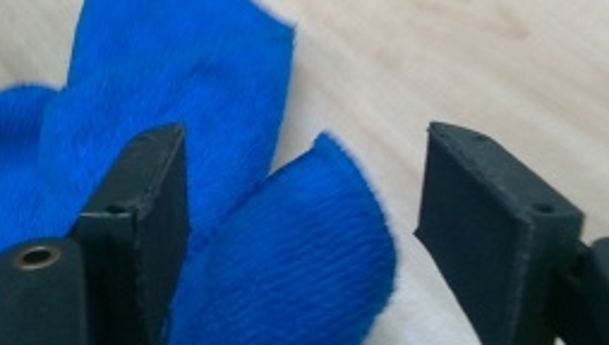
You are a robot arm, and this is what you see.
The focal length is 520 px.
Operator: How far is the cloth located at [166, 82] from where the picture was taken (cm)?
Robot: Roughly 17.4 centimeters.
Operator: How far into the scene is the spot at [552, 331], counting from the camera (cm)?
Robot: Roughly 7.7 centimeters.
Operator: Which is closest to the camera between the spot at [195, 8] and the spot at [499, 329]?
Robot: The spot at [499, 329].
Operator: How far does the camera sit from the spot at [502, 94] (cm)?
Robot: Roughly 18.8 centimeters.
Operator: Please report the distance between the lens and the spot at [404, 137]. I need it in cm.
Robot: Roughly 18.0 centimeters.
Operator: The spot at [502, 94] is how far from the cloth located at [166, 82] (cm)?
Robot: Roughly 11.8 centimeters.
